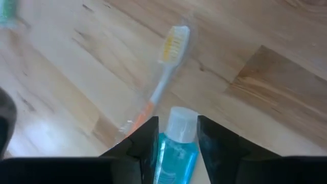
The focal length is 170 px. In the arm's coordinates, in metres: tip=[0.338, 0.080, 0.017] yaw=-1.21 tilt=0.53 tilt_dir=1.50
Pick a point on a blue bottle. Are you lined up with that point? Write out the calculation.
Blue bottle: at (176, 153)
Spot straight below the gripper: (189, 115)
Error right in the picture: about -0.007 m
Error up in the picture: about -0.029 m
Picture right, in the arm's axes = (cos(yaw), sin(yaw)) = (cos(-1.21), sin(-1.21)) = (0.353, -0.936)
Picture up, in the arm's axes = (-sin(yaw), cos(yaw)) = (0.936, 0.353)
Move = error right * picture right + error up * picture up = -0.007 * (0.353, -0.936) + (-0.029) * (0.936, 0.353) = (-0.030, -0.004) m
Goal = tip + move = (0.338, 0.080) + (-0.030, -0.004) = (0.308, 0.076) m
Length of the move = sqrt((-0.030)^2 + (-0.004)^2) = 0.030 m
Lined up (within 0.02 m)? 0.030 >= 0.02, so no
